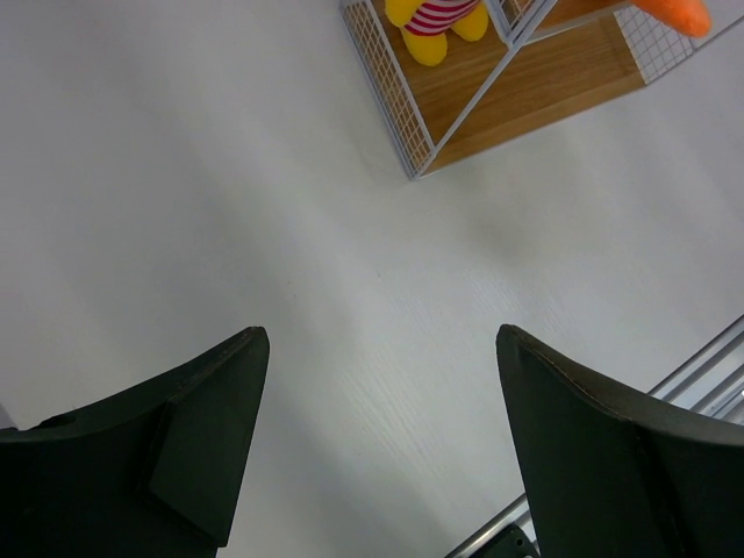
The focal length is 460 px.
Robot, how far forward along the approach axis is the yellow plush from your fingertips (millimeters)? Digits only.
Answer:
377
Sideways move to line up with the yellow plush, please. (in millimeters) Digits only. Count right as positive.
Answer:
37
